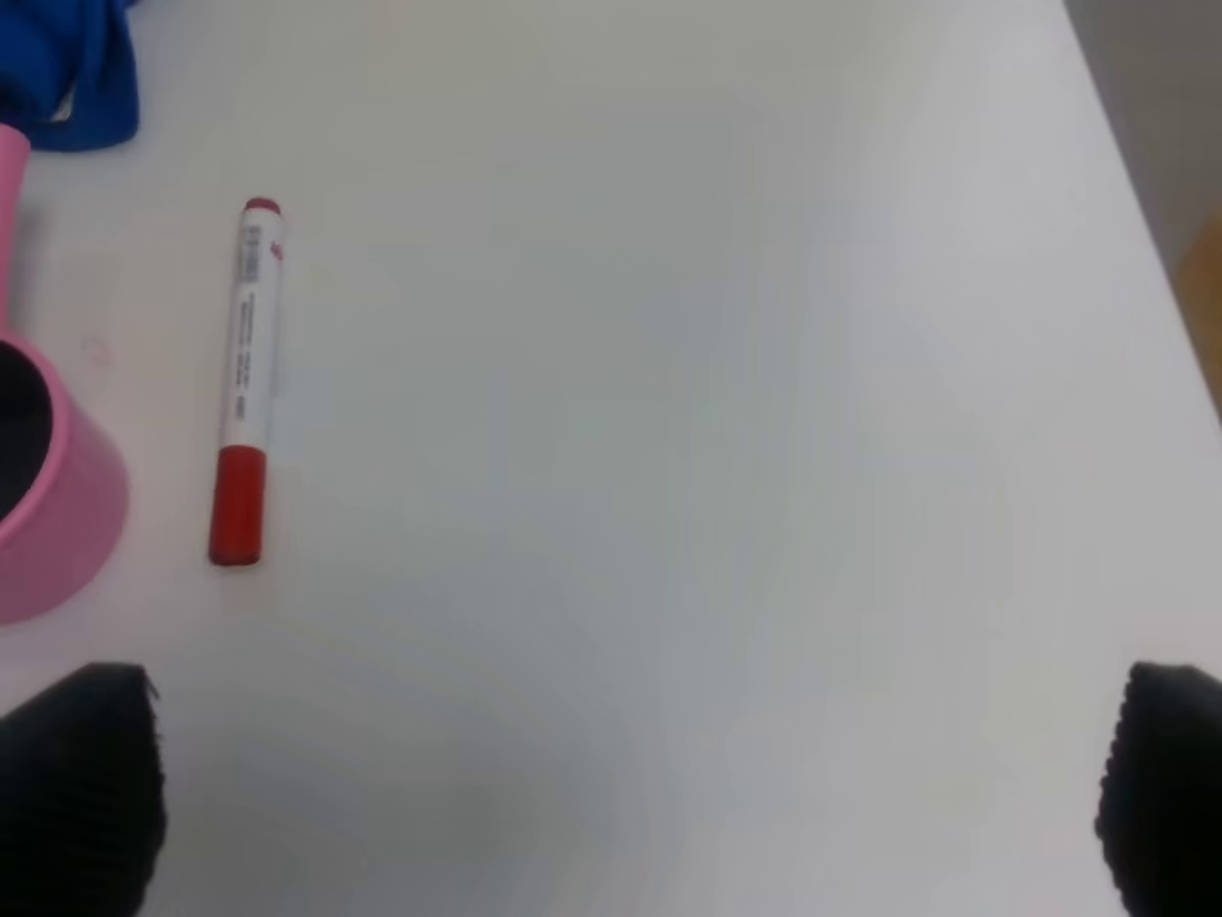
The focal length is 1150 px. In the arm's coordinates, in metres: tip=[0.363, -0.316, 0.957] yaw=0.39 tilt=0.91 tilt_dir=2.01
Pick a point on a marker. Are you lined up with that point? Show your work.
Marker: pixel (245, 383)
Spot straight below the gripper: below the picture
Error right in the picture ≈ -0.139 m
Error up in the picture ≈ 0.186 m
Picture right, in the arm's axes = (cos(yaw), sin(yaw)) = (cos(0.39), sin(0.39)) = (0.925, 0.380)
Picture up, in the arm's axes = (-sin(yaw), cos(yaw)) = (-0.380, 0.925)
Move = error right · picture right + error up · picture up = -0.139 · (0.925, 0.380) + 0.186 · (-0.380, 0.925) = (-0.199, 0.119) m
Target = tip + move = (0.363, -0.316) + (-0.199, 0.119) = (0.164, -0.197) m
Distance to move = √((-0.199)² + 0.119²) = 0.232 m
Lined up (within 0.02 m)? 0.232 ≥ 0.02, so no
